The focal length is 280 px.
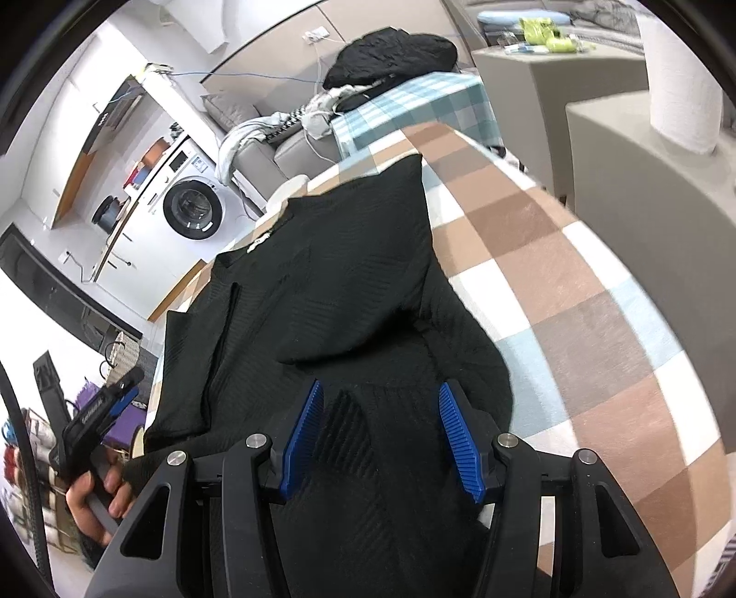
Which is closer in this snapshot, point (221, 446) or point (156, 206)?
point (221, 446)

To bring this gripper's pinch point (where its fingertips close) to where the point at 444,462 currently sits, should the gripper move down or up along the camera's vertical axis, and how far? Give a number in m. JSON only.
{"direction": "down", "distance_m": 0.050}

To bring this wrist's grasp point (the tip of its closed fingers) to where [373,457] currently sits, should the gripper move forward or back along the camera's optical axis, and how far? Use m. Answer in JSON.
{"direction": "forward", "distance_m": 0.033}

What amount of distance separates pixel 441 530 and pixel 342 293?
0.698 feet

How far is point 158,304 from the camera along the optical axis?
2365 millimetres

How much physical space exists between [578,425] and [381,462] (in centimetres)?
12.3

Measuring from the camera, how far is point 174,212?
1.71 metres

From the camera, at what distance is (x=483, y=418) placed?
91 millimetres

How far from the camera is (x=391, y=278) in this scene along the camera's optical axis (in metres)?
0.24

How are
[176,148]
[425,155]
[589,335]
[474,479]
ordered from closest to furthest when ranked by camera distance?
[474,479]
[589,335]
[425,155]
[176,148]

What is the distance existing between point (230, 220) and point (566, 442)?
2.41 metres

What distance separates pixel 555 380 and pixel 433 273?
0.12 metres

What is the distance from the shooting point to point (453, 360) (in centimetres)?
18.3

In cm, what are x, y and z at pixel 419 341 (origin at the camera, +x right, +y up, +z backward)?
(3.0, -1.9, -20.7)

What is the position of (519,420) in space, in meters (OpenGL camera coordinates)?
(0.086, -0.064, -0.149)

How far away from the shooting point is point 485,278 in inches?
8.43

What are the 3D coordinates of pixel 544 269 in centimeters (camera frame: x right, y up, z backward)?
(12.8, 3.6, -18.9)

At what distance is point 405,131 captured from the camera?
0.46 metres

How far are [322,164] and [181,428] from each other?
1.75 m

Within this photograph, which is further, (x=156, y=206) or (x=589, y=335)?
(x=156, y=206)

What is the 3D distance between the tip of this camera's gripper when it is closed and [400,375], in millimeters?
70

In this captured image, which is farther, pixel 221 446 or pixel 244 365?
pixel 244 365

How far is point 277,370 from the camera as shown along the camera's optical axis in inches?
10.58

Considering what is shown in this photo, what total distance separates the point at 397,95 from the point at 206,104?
1457mm

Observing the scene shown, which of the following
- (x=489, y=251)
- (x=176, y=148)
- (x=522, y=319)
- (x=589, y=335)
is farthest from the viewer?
(x=176, y=148)

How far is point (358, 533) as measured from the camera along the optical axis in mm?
139

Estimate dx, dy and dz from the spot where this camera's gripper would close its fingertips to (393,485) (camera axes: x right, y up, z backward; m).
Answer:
(0.007, -0.064, -0.017)
